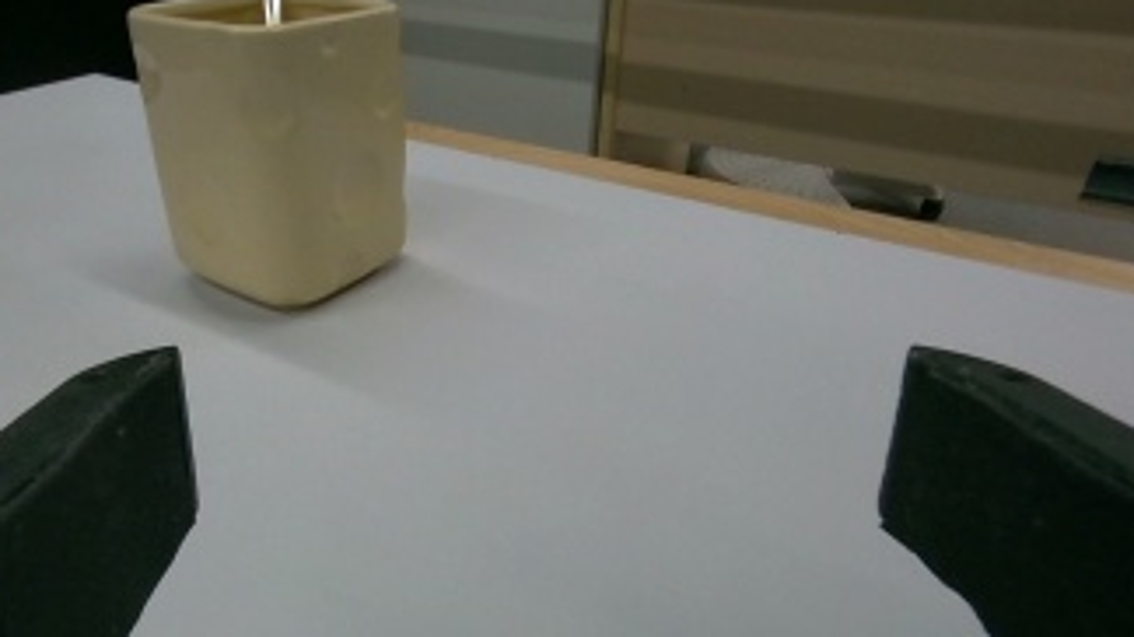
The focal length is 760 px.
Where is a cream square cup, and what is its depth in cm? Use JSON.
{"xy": [274, 106], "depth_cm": 25.9}
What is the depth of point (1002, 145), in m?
1.19
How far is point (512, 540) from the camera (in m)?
0.20
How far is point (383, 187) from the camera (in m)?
0.31
